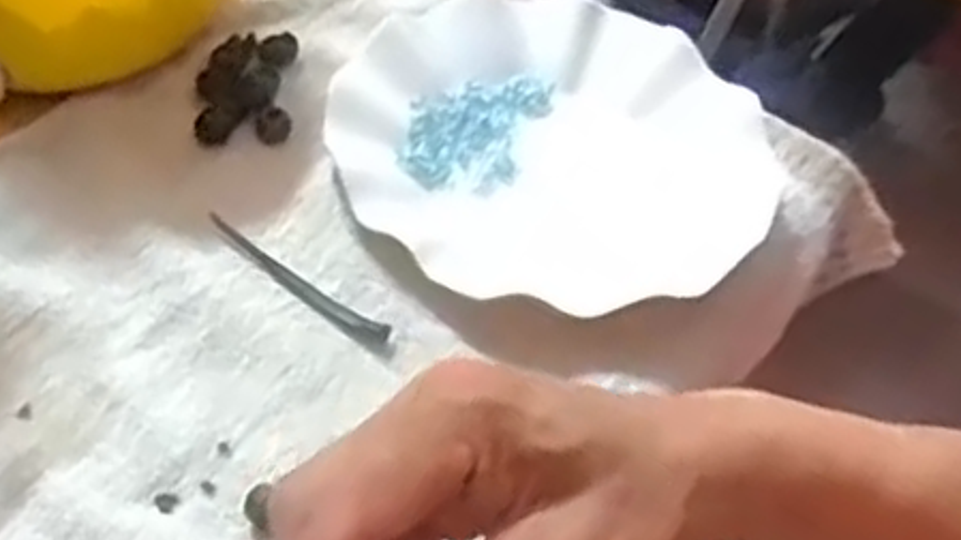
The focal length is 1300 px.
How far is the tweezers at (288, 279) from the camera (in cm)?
51.3
